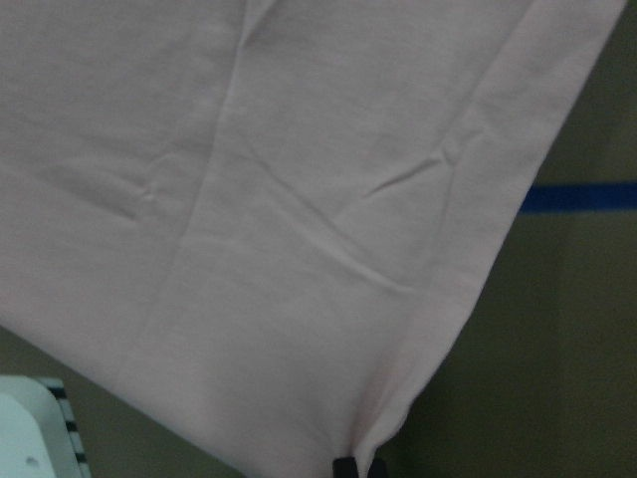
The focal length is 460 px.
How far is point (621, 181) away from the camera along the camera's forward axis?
166 millimetres

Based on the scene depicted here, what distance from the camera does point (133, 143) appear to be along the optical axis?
19.5cm

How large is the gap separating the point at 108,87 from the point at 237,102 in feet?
0.18

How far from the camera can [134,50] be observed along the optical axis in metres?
0.18

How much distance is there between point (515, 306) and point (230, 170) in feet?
0.42

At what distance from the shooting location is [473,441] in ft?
0.68

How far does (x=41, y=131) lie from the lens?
20.2 centimetres

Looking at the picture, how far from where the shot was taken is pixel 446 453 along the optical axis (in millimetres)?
211

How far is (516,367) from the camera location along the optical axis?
0.634ft

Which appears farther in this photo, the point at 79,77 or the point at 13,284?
the point at 13,284

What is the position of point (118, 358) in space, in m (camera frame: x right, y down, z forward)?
(-0.097, 0.058, 0.221)

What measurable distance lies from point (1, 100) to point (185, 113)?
8.6cm

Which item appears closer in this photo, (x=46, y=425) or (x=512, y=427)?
(x=512, y=427)

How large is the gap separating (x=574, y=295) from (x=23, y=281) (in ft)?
0.81

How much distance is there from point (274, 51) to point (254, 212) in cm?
6.4

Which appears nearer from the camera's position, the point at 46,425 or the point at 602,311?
the point at 602,311

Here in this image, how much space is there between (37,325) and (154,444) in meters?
0.09

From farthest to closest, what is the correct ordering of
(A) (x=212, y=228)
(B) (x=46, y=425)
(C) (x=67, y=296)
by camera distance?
1. (B) (x=46, y=425)
2. (C) (x=67, y=296)
3. (A) (x=212, y=228)

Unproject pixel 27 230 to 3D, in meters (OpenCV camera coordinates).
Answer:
(-0.137, -0.003, 0.215)

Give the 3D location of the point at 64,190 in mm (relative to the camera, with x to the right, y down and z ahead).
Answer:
(-115, -21, 207)

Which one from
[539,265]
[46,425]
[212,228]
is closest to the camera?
[539,265]

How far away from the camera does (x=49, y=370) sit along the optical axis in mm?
240

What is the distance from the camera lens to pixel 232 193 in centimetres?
19.4
